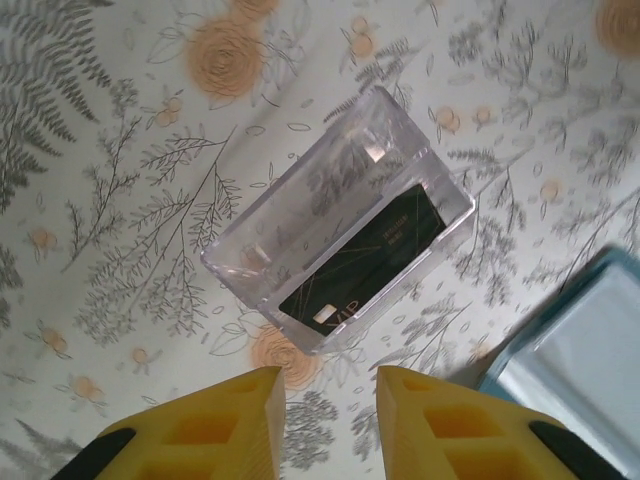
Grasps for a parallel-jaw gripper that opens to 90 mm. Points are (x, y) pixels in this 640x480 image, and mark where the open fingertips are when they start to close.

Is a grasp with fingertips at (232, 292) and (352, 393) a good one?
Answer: No

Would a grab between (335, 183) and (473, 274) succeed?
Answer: Yes

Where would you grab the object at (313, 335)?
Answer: [[322, 213], [451, 271]]

